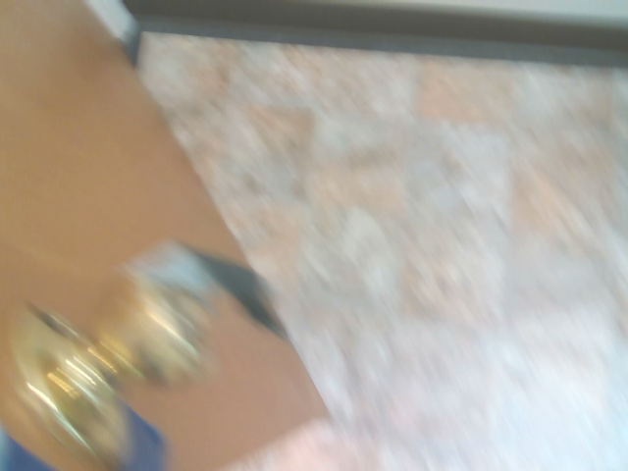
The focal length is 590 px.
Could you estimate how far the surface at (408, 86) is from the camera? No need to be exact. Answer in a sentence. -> The distance from the camera to the surface at (408, 86) comes out to 130 cm.
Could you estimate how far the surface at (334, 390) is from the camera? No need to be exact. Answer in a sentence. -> The distance from the camera to the surface at (334, 390) comes out to 115 cm.
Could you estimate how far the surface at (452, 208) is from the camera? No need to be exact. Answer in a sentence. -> The distance from the camera to the surface at (452, 208) comes out to 123 cm.
